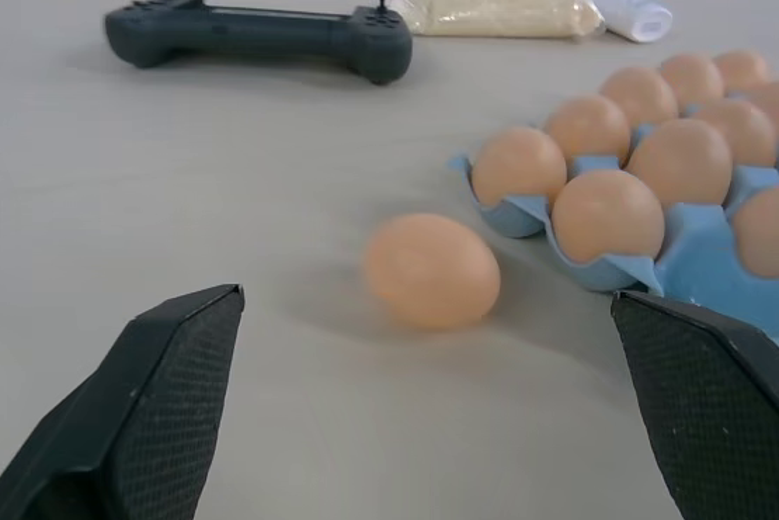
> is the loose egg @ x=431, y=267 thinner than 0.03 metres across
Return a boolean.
false
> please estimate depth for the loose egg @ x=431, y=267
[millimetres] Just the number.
178
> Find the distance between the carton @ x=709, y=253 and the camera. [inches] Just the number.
7.5
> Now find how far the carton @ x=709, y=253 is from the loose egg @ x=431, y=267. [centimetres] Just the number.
9.8
